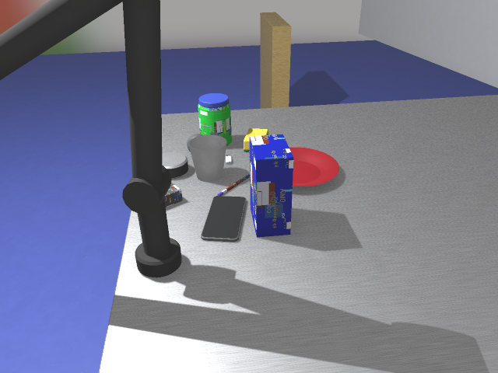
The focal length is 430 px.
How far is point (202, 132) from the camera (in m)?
1.170
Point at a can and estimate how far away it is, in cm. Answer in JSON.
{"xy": [175, 164], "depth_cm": 103.4}
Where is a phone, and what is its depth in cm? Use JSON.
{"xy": [224, 219], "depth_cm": 88.0}
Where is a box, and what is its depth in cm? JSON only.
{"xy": [271, 185], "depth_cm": 78.3}
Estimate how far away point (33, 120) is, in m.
3.283
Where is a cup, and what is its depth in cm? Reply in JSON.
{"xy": [208, 159], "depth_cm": 98.7}
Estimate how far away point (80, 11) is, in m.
0.541
